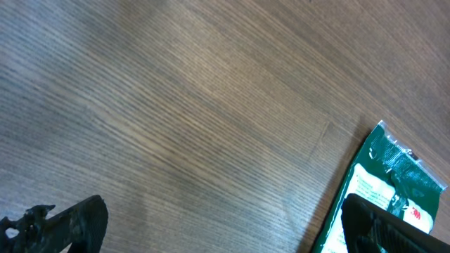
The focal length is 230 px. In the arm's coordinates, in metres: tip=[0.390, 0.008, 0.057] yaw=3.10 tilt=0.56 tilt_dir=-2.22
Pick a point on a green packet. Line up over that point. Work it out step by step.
Green packet: pixel (388, 176)
Spot straight below the gripper: (191, 174)
Offset right in the picture ≈ 0.193 m
Offset up in the picture ≈ -0.012 m
Picture right, in the arm's axes = (cos(yaw), sin(yaw)) = (cos(3.10), sin(3.10)) = (-0.999, 0.042)
Picture up, in the arm's axes = (-sin(yaw), cos(yaw)) = (-0.042, -0.999)
Move = offset right × picture right + offset up × picture up = 0.193 × (-0.999, 0.042) + (-0.012) × (-0.042, -0.999) = (-0.192, 0.020) m
Goal = tip + move = (0.390, 0.008) + (-0.192, 0.020) = (0.198, 0.028) m
Distance to move = √((-0.192)² + 0.020²) = 0.193 m
Lined up already (within 0.02 m)? 0.193 ≥ 0.02, so no
